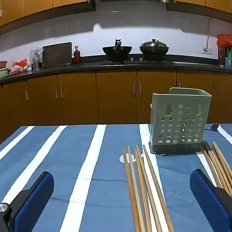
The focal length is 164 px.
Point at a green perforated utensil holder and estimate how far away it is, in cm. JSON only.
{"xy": [179, 122], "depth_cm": 34.5}
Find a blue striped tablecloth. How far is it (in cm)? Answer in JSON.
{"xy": [75, 165], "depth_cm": 34.0}
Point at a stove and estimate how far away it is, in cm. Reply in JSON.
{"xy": [136, 58], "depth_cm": 162.0}
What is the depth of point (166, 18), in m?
1.692
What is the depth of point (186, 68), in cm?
141.3
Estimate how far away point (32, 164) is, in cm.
33.4
